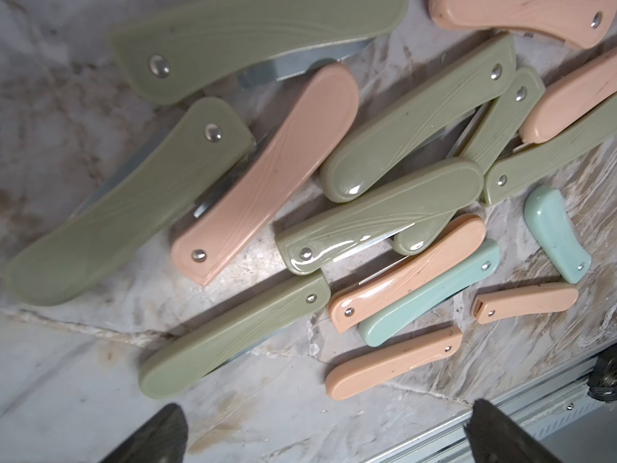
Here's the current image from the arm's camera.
<question>Starting at the sage green knife at pixel (476,79) in the picture, which horizontal direction leads away from the sage-green fruit knife at pixel (231,334), right or left?</question>
<answer>Right</answer>
<question>An instruction says 'move ___ from the sage green knife at pixel (476,79) to reach the sage-green fruit knife at pixel (231,334)' in the camera's view. Which word would make it wrong, left or right?</question>
<answer>Right</answer>
